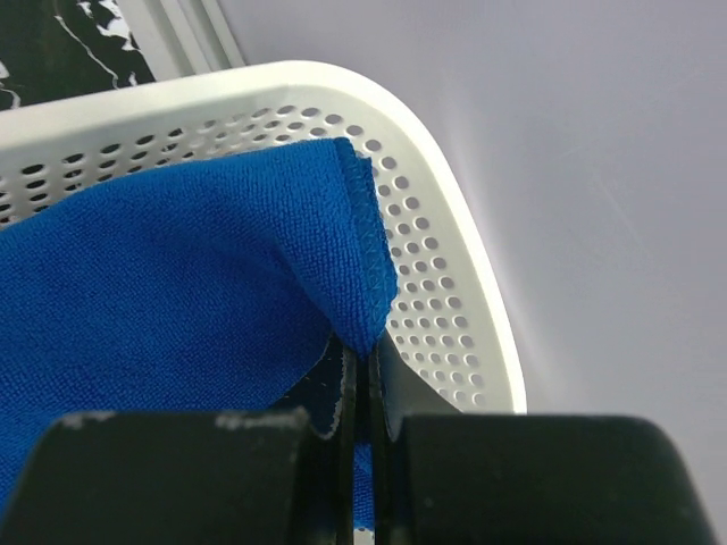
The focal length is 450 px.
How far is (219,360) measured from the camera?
141 mm

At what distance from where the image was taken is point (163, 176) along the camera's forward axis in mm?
137

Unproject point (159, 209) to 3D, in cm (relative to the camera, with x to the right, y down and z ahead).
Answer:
(-6.4, -2.1, 13.5)

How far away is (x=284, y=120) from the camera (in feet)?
0.631

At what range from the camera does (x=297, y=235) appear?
0.121 metres

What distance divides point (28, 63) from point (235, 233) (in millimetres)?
146

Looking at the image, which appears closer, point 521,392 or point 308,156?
point 308,156

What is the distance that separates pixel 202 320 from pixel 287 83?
94 mm

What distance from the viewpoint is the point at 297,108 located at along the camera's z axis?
18.7cm

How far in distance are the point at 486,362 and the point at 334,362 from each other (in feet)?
0.511

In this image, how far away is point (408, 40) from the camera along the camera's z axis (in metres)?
0.200

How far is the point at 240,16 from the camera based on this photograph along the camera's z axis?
24.7cm

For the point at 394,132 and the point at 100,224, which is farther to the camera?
the point at 394,132

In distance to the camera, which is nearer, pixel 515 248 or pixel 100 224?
pixel 100 224

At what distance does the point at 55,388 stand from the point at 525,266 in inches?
7.57

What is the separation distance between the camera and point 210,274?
0.467 feet

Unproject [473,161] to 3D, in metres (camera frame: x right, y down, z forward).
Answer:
(0.049, -0.054, 0.207)

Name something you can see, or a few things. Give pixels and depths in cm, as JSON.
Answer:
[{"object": "white basket", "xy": [437, 274], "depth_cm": 23.7}, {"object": "blue towel", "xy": [172, 295], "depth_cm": 14.1}]
